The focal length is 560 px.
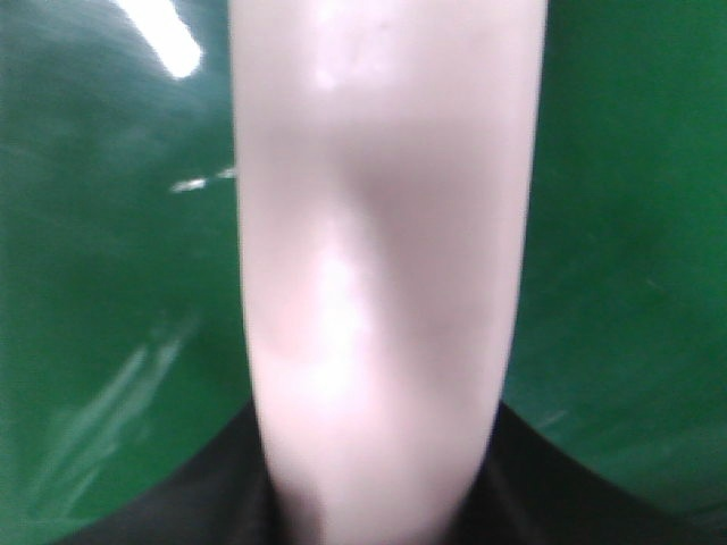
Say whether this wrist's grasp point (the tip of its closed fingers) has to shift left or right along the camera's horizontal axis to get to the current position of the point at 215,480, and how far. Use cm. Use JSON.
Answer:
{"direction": "left", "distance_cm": 2.0}

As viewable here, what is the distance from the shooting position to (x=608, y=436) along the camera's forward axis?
19.7 cm

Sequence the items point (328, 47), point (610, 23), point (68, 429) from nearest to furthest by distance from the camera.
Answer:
point (328, 47) → point (610, 23) → point (68, 429)

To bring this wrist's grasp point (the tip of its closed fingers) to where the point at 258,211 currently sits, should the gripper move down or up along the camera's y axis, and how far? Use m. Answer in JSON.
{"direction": "up", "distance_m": 0.036}

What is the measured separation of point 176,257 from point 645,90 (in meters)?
0.141

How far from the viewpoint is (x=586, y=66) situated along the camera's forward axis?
15.3cm

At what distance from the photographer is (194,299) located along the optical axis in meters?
0.170

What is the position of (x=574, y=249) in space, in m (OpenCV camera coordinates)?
(0.064, -0.001, 0.172)

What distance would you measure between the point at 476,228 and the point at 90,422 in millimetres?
160

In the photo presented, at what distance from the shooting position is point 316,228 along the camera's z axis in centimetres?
7.7

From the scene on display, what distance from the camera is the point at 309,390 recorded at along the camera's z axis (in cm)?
8.1

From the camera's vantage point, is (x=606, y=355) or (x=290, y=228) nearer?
(x=290, y=228)

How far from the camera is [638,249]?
6.80 inches

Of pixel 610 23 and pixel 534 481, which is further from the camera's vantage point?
pixel 610 23

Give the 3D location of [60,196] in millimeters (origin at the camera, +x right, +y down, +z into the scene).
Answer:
(-85, -16, 158)

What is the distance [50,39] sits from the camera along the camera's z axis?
0.143m

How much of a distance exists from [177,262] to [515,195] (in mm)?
115

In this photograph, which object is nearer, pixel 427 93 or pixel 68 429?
pixel 427 93

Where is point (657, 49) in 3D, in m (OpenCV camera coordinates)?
(0.079, -0.055, 0.153)

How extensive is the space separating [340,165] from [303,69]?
0.51 inches

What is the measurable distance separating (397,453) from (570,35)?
0.399ft

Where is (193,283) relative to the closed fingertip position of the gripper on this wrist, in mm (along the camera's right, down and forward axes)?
(-51, -21, 48)

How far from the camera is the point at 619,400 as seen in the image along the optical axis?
192 mm

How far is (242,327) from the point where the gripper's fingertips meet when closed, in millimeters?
66

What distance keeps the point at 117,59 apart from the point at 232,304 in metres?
0.074

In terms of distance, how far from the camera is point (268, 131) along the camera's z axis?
3.02 inches

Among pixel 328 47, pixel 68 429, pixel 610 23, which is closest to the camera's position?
pixel 328 47
